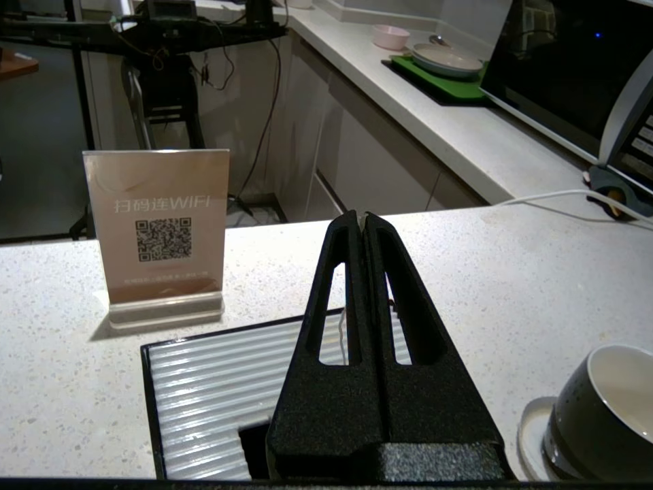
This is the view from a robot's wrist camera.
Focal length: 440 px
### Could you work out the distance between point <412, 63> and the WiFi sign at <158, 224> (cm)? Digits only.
101.9

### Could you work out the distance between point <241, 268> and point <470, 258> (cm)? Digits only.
28.5

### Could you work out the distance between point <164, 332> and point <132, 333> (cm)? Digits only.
2.6

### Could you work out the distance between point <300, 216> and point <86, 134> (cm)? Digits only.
83.5

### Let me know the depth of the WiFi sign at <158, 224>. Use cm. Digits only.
35.9

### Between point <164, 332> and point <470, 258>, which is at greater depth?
point <470, 258>

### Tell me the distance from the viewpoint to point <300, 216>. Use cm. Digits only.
170.0

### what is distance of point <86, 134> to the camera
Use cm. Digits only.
160.6

